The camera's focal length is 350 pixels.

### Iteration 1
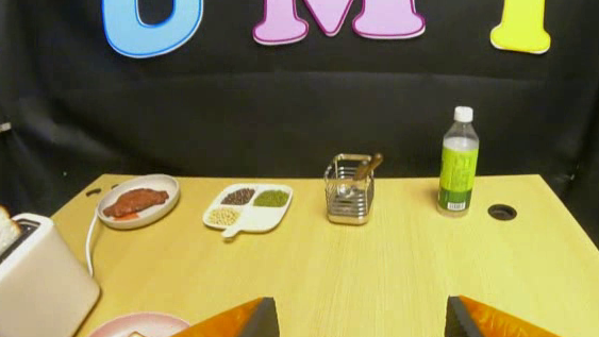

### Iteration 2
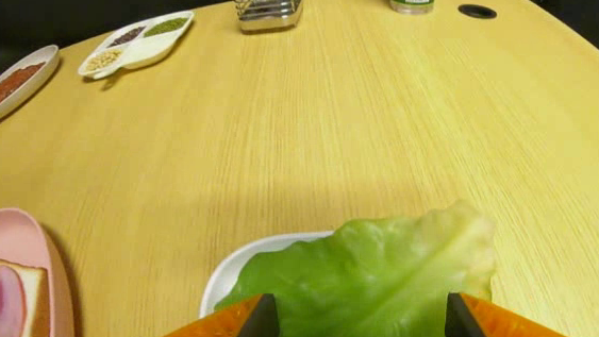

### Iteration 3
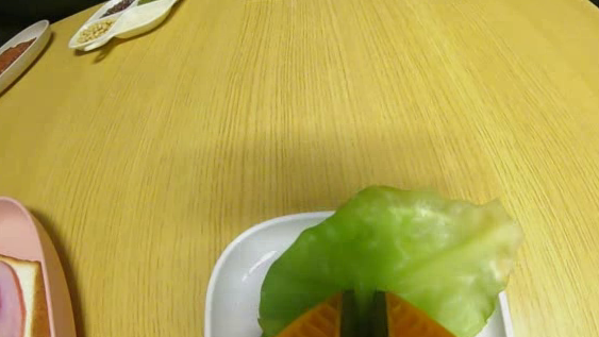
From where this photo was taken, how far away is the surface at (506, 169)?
7.4 in.
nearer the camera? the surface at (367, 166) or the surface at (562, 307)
The surface at (562, 307).
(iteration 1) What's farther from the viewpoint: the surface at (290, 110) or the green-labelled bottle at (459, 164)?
The surface at (290, 110).
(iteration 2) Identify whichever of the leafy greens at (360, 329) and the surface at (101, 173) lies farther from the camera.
The surface at (101, 173).
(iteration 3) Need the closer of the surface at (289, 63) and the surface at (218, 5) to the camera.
The surface at (289, 63).
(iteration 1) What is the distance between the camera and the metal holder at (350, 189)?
22.7 in.
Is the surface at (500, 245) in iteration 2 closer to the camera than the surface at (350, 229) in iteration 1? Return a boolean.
True
